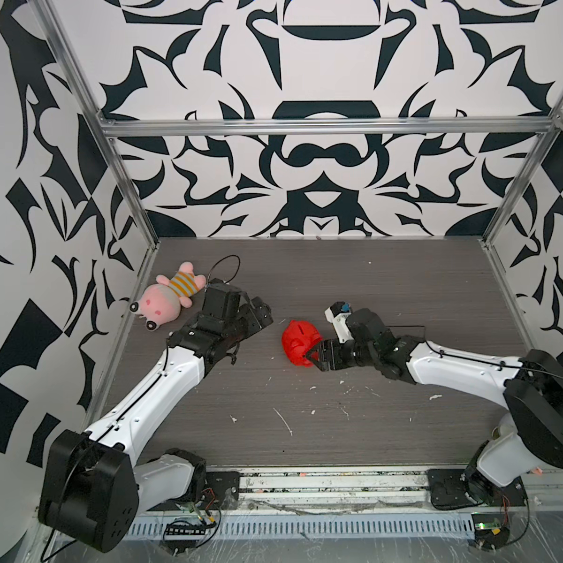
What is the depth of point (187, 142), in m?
0.99
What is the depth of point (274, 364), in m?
0.94
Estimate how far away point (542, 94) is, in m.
0.90
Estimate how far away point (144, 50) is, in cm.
81.9
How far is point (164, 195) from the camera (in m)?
1.13
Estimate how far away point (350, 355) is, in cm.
74.7
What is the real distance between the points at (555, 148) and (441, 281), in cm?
47.0
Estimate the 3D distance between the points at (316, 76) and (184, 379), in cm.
75.3
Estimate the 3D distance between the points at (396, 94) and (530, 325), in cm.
77.2
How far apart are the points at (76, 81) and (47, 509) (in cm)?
87.9
